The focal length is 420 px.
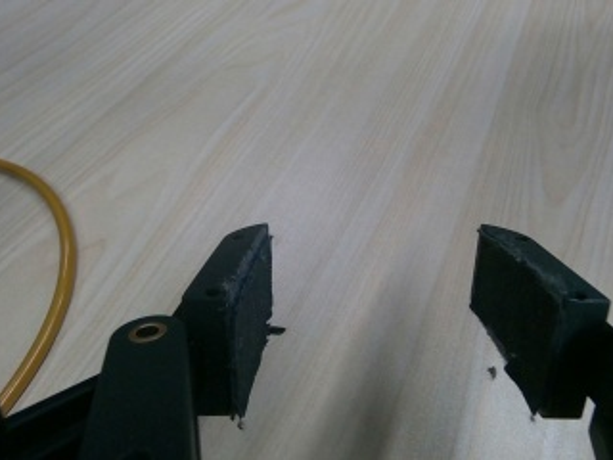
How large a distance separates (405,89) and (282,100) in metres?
0.067

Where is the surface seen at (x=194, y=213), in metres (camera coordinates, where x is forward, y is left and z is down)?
(0.185, 0.048, -0.007)

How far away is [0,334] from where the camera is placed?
159 millimetres

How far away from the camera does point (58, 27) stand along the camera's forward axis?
0.273m

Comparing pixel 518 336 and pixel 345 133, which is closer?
pixel 518 336

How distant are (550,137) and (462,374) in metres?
0.132

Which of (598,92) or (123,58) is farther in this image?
(123,58)

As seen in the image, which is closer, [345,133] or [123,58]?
[345,133]

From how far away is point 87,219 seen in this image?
0.187 m

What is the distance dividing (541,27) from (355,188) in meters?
0.178

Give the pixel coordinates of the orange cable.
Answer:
(66, 278)

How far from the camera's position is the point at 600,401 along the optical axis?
6.6 centimetres

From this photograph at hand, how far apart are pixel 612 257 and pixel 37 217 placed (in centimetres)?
24.3

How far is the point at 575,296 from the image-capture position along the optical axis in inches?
2.67

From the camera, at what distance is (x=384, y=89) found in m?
0.225

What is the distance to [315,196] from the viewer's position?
0.187m

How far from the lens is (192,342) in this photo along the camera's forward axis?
0.246 ft

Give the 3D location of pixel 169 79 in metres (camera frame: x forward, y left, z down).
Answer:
(0.238, 0.076, -0.084)
